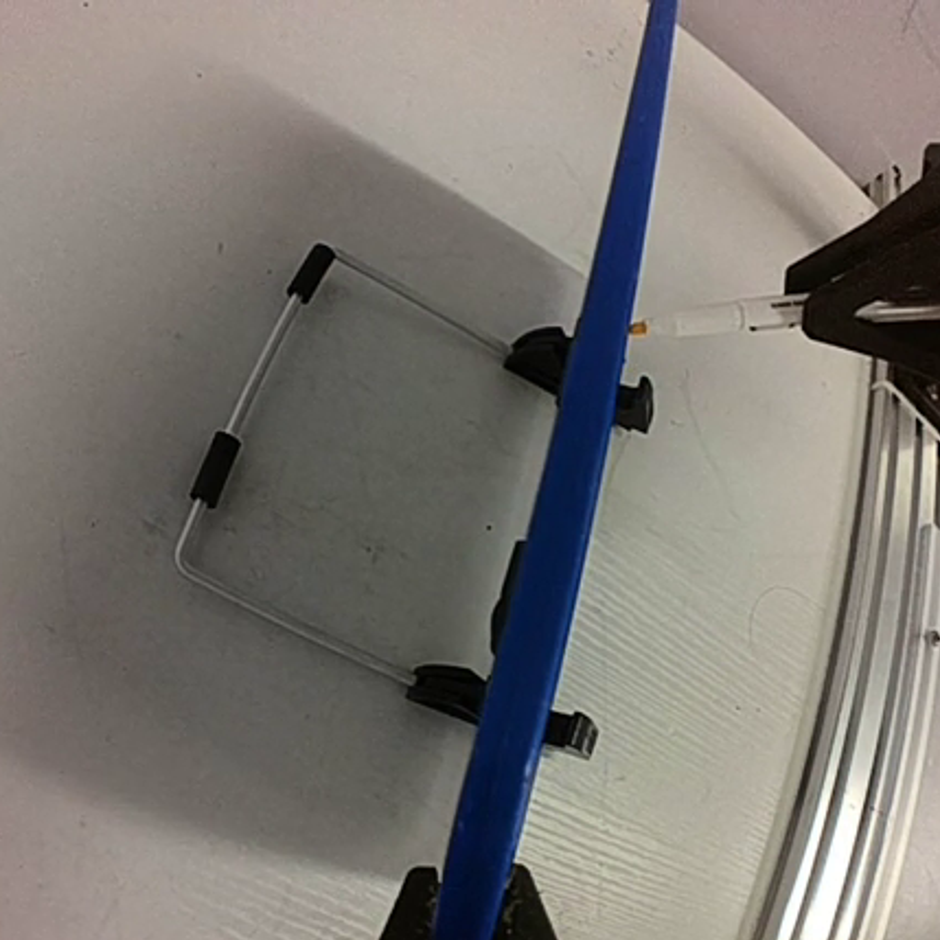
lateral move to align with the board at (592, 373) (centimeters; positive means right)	1.2
